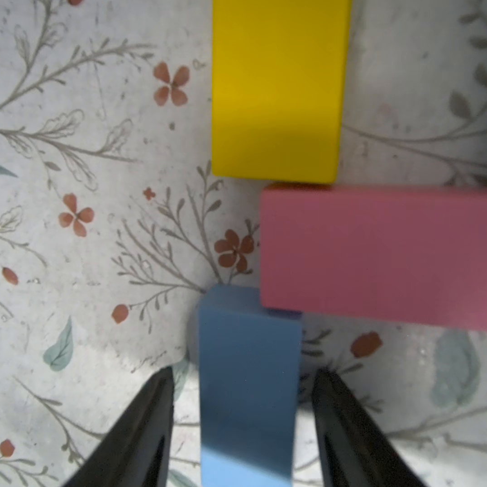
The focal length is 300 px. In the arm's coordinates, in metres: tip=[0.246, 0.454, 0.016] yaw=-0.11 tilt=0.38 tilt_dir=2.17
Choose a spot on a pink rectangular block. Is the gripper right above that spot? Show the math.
Pink rectangular block: pixel (438, 268)
Going straight down, the gripper lands at: (250, 388)
Offset right in the image ≈ 0.045 m
Offset up in the image ≈ 0.044 m
Image right, in the arm's axes = (cos(yaw), sin(yaw)) = (cos(-0.11), sin(-0.11)) = (0.994, -0.110)
Image up, in the arm's axes = (-sin(yaw), cos(yaw)) = (0.110, 0.994)
Move = offset right * image right + offset up * image up = 0.045 * (0.994, -0.110) + 0.044 * (0.110, 0.994) = (0.050, 0.039) m
Goal = tip + move = (0.246, 0.454) + (0.050, 0.039) = (0.296, 0.493) m
Length of the move = sqrt(0.050^2 + 0.039^2) = 0.063 m
Lined up (within 0.02 m)? 0.063 >= 0.02, so no
